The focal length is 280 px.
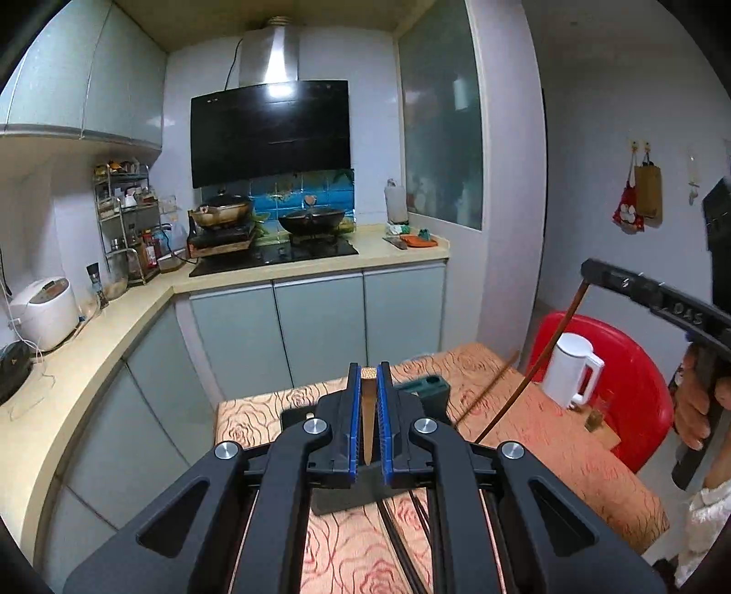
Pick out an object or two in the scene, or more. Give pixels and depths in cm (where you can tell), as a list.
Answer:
- kettle (571,370): 65.9 cm
- chair (635,366)
- range hood (271,133): 117.1 cm
- spice rack (124,220)
- brushed metal chimney (270,57)
- countertop (92,338)

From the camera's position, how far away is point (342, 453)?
0.225 feet

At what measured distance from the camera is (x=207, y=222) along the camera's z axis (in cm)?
105.3

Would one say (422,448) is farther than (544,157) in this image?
No

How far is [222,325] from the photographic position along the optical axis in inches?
41.88

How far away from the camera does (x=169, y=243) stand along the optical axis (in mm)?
1206

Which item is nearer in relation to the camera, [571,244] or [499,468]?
[499,468]

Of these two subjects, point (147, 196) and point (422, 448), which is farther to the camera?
point (147, 196)

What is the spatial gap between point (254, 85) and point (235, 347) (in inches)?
51.24

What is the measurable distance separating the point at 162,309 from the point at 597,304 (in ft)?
8.513

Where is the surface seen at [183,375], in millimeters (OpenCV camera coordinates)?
(-745, 299, 959)

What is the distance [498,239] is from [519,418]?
0.675m

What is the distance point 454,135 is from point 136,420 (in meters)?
1.494

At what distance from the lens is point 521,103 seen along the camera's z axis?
0.719m

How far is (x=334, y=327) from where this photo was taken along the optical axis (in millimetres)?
1200

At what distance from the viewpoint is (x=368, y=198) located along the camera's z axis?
5.120ft

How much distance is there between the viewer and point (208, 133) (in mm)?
1070

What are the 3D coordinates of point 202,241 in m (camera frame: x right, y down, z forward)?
(-0.700, -0.266, 1.051)
